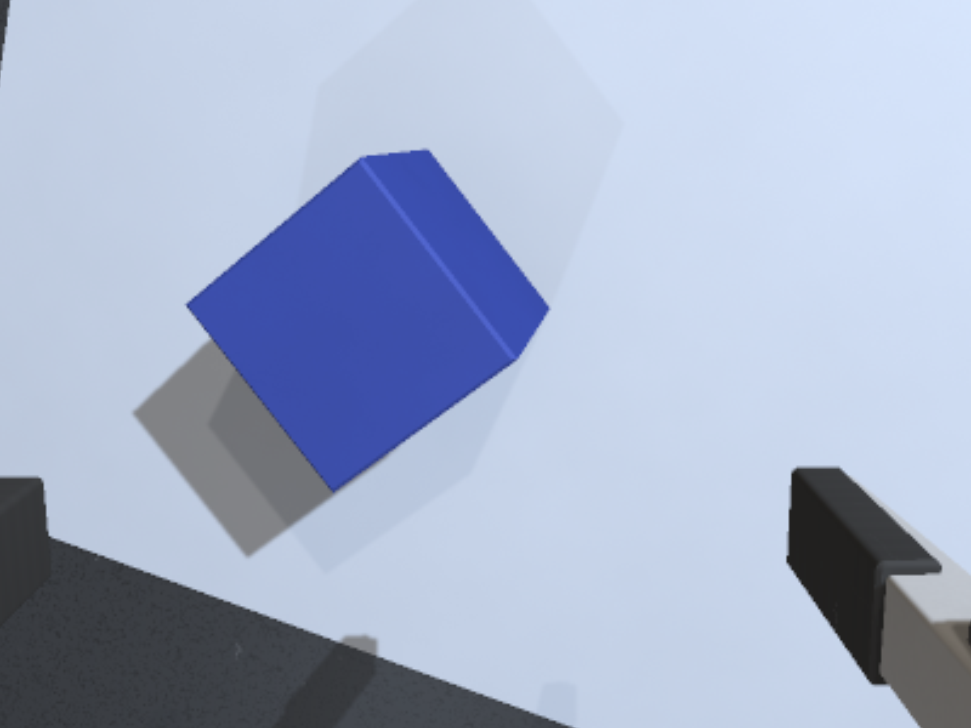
Query: Along the approach vector, what's the offset from the TCP to the cube? A rough figure will do.
Result: 89 mm
Query: Along the approach vector, what's the offset from the TCP to the surface at (802, 158)? A rough figure will do.
Result: 127 mm
Query: Along the approach vector, what's the offset from the TCP to the surface at (54, 49)? A rough figure will do.
Result: 172 mm
Query: What left-right shift would put the TCP in line with the surface at (54, 49)? A rough figure will do.
Result: Left 129 mm
Query: Compute the lateral displacement of the cube from the center of the fingertips. A rough figure will do.
Result: Left 19 mm
